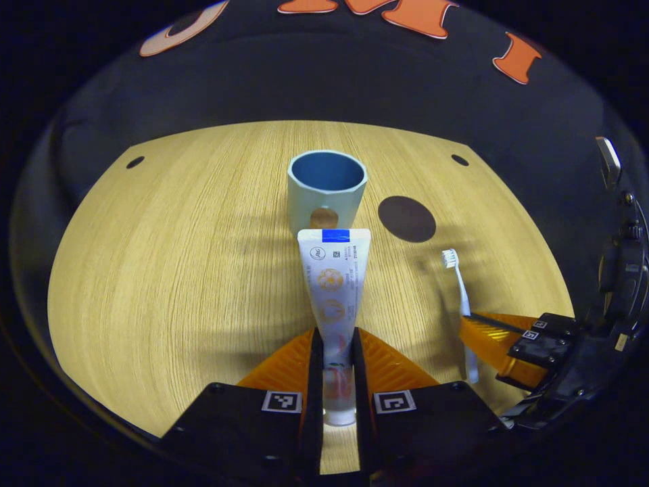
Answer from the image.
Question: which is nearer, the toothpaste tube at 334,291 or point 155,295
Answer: the toothpaste tube at 334,291

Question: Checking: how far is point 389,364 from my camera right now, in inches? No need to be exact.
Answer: 4 inches

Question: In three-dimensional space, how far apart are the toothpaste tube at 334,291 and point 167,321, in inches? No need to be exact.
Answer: 8 inches

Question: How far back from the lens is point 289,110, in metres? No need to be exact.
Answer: 0.44 metres

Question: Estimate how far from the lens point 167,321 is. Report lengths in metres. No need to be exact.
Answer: 0.18 metres

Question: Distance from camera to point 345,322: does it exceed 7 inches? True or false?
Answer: false

